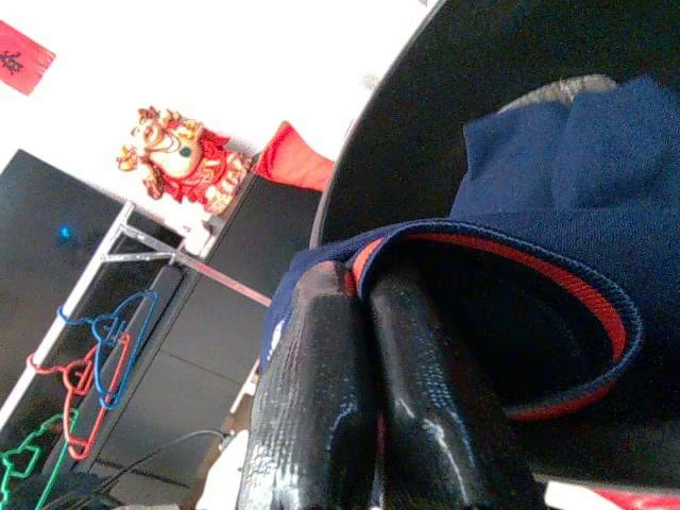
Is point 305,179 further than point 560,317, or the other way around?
point 305,179

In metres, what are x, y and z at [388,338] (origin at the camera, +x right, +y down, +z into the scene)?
(0.007, 0.014, 0.065)

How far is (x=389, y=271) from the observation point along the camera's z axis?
0.258 ft

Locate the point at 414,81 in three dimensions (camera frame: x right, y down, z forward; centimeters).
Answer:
(4.9, -11.1, 28.4)

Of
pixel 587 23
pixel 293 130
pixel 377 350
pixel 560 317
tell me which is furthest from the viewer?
pixel 293 130

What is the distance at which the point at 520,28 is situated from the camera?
0.265 metres

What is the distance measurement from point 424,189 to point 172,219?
3.838 feet

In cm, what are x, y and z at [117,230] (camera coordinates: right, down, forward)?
(-44.5, -3.7, 84.6)

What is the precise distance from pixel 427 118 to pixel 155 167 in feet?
3.629

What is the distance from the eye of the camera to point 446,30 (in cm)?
26.9

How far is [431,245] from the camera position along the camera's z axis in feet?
0.311

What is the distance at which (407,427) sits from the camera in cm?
5.6

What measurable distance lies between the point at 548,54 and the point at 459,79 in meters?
0.056

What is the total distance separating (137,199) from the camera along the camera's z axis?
4.475 feet

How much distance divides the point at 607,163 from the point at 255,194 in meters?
1.146

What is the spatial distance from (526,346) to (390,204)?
200mm

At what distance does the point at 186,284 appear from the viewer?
3.889 ft

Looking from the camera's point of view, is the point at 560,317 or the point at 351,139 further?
the point at 351,139

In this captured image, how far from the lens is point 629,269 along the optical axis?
0.306ft

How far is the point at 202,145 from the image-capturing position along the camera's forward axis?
4.125 feet

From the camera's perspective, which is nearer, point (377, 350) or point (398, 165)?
point (377, 350)

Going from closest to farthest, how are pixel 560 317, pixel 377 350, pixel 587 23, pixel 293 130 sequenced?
pixel 377 350 → pixel 560 317 → pixel 587 23 → pixel 293 130

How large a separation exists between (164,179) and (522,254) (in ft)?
4.225
